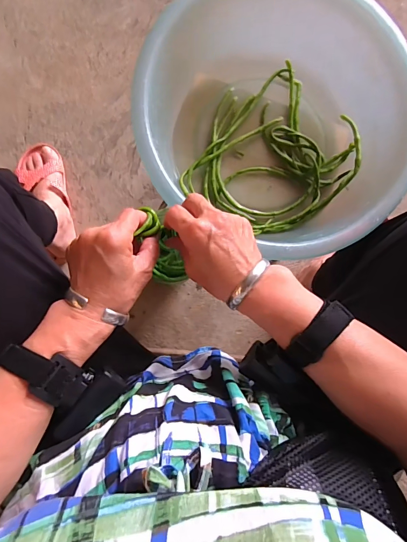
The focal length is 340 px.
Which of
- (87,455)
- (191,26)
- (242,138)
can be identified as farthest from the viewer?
(242,138)

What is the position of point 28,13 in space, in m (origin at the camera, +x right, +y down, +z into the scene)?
(-0.372, -0.549, 0.722)

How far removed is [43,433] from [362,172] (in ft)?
1.645

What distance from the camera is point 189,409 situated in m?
0.294

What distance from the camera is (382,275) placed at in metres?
0.398

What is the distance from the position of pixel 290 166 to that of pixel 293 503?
418mm

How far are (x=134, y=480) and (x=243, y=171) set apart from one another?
15.85 inches

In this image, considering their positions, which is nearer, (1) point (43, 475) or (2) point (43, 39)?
(1) point (43, 475)

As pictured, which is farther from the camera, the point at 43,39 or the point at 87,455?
the point at 43,39

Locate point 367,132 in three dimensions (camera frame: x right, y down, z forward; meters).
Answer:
(0.232, -0.197, 0.480)

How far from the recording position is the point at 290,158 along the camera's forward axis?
1.631ft

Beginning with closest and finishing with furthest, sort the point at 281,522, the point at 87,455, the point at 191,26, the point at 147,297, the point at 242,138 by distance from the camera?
the point at 281,522 → the point at 87,455 → the point at 191,26 → the point at 242,138 → the point at 147,297

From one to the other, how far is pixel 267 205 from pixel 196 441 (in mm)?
350

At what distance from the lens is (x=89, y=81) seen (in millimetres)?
721

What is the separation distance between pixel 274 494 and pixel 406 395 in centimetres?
13.0

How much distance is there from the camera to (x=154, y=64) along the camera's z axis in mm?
385

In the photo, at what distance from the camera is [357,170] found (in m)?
0.491

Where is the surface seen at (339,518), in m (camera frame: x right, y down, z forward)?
(0.085, 0.154, 0.210)

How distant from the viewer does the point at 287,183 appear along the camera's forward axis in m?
0.502

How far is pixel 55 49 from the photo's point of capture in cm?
72.0

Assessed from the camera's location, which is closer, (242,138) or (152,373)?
(152,373)

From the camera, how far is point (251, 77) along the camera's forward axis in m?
0.523

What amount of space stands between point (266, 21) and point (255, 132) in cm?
14.0
